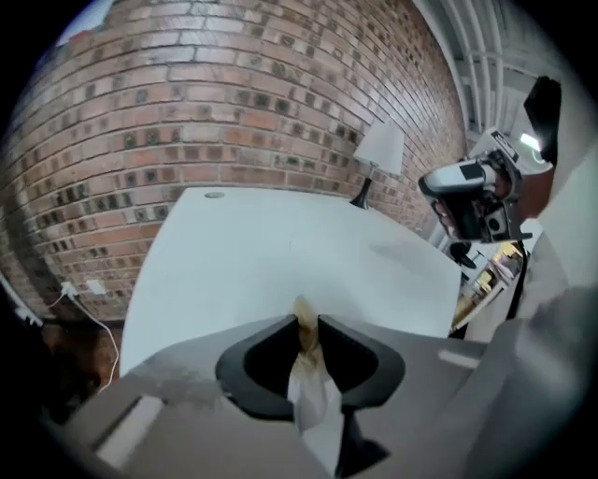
Locate a white-shaded lamp with one point.
(378, 151)
Can the camera see the tabletop right now?
yes
How far from the camera would you say the point at (405, 315) is?
I'd estimate 0.155 metres.
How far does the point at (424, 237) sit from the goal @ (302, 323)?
The camera can't see the goal from here.
